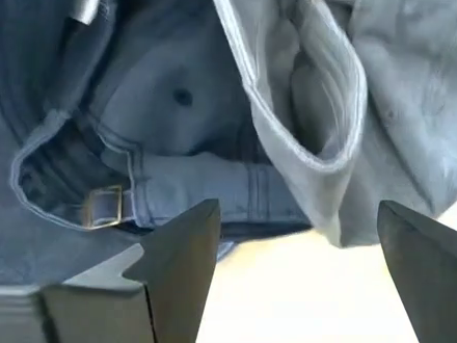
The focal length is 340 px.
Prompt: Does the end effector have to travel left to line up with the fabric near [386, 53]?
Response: no

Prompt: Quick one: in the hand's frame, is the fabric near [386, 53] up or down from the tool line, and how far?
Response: Shift 4.6 centimeters up.

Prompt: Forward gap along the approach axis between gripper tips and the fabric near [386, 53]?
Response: About 11.0 centimeters, forward only.

